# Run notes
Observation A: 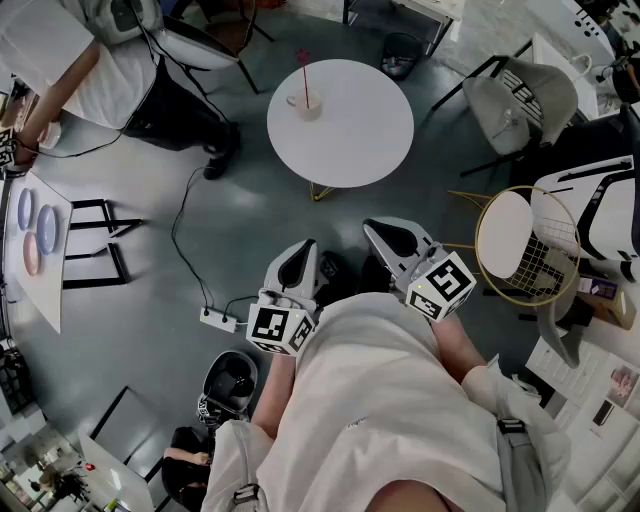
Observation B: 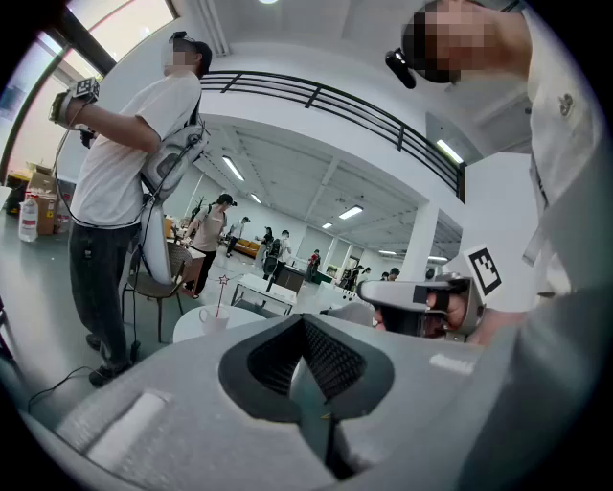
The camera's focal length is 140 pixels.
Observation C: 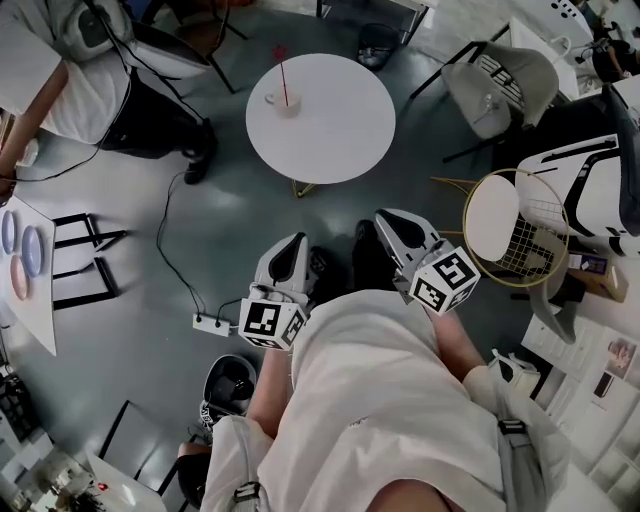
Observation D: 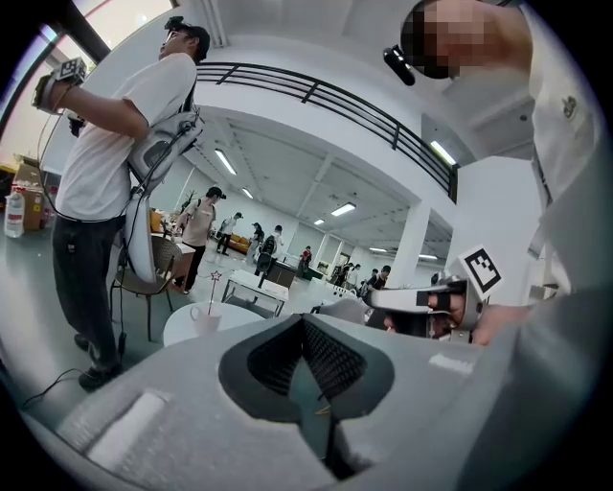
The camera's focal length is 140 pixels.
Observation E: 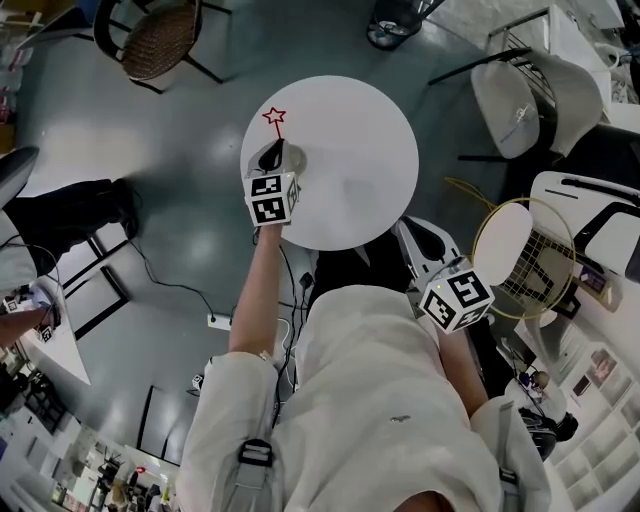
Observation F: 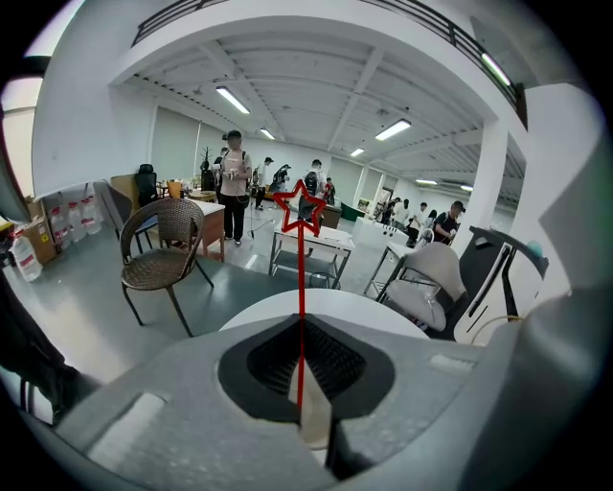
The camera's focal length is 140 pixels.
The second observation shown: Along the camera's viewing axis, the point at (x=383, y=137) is 1.82 m out.
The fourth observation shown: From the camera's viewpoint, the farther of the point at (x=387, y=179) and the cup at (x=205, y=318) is the point at (x=387, y=179).
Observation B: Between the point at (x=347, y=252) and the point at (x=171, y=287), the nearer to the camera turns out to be the point at (x=171, y=287).
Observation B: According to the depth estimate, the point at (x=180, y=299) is 1.34 m from the camera.
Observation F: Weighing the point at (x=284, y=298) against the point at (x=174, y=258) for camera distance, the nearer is the point at (x=284, y=298).
